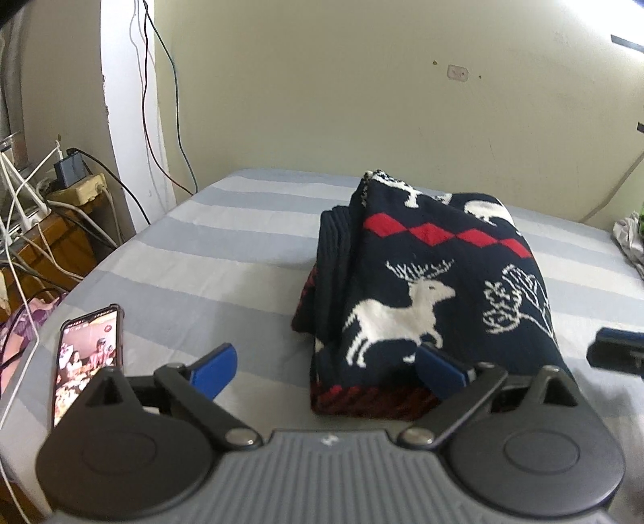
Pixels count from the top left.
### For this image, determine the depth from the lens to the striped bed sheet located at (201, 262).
0.296 metres

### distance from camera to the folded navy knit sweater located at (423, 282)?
0.169 metres

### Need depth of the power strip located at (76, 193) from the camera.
0.375 metres

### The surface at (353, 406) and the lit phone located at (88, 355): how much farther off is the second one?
0.039 metres

